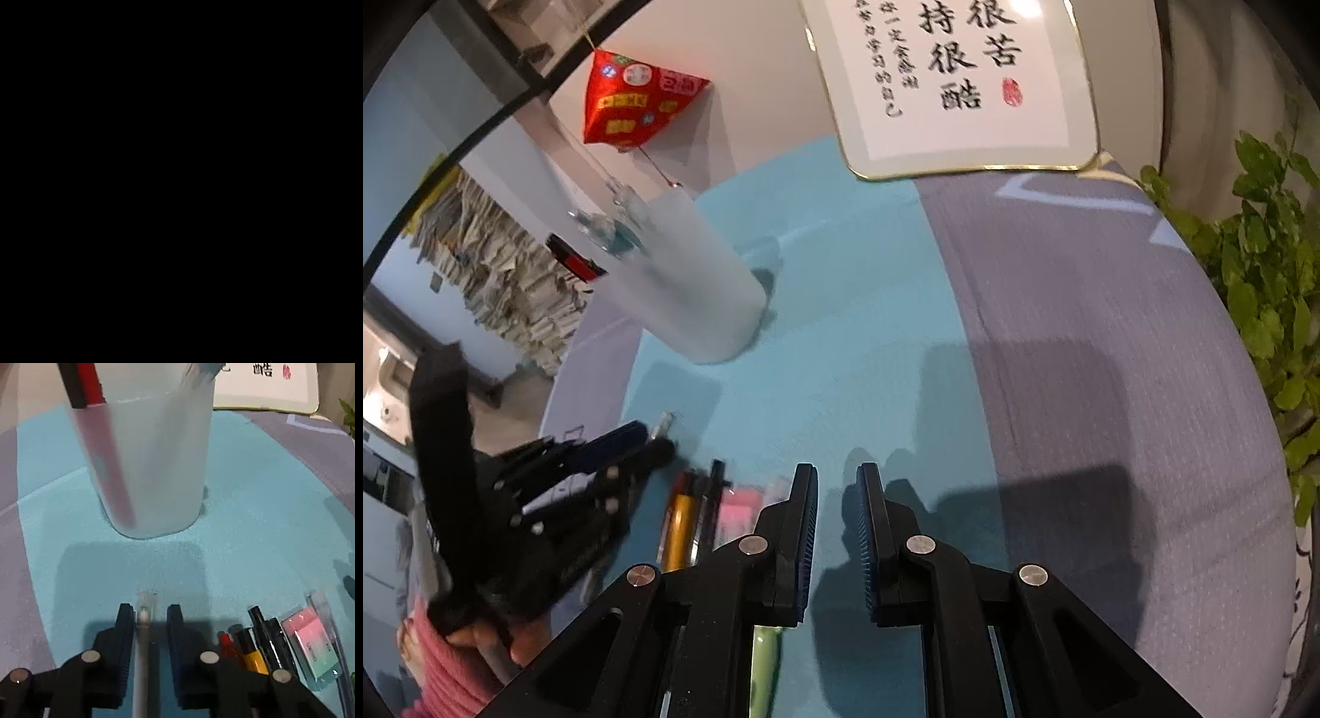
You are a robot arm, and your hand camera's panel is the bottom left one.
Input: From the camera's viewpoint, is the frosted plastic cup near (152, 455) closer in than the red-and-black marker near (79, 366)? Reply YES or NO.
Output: NO.
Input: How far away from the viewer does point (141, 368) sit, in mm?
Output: 107 millimetres.
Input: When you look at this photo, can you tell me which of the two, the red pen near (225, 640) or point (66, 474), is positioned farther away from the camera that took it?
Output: Point (66, 474).
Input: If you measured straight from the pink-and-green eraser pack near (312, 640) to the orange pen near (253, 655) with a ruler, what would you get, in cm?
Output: 3.8 centimetres.
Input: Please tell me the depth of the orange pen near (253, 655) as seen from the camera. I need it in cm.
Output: 10.3 centimetres.
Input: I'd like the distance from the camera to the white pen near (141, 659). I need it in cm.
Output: 11.0 centimetres.
